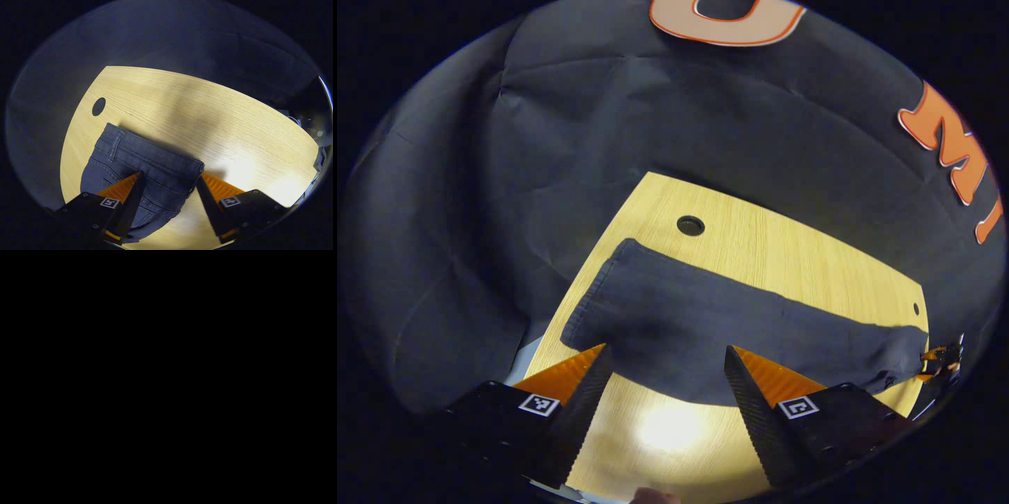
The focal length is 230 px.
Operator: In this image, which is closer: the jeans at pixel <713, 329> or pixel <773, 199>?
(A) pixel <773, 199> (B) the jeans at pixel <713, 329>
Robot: B
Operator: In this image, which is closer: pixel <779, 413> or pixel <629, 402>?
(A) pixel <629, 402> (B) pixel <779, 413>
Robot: B
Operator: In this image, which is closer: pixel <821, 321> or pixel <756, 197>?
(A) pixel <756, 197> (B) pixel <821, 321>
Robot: B
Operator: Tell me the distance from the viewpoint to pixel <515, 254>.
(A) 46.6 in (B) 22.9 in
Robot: B
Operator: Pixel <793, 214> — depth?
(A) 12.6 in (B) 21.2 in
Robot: B
